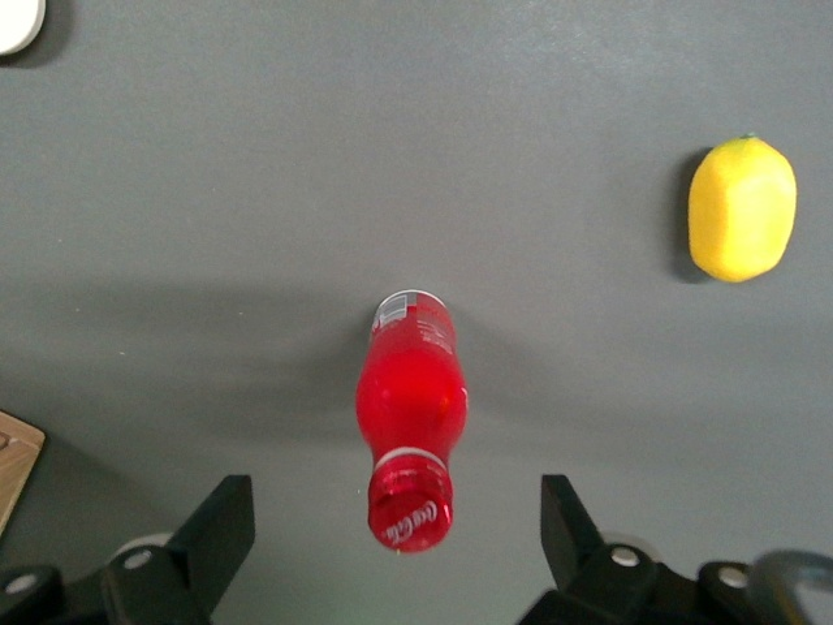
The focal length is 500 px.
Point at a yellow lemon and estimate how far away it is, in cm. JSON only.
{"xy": [742, 212], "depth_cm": 27.1}
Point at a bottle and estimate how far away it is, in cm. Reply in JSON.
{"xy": [413, 392], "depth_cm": 20.4}
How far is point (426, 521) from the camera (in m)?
0.157
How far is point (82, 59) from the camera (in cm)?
28.1
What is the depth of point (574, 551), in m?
0.104
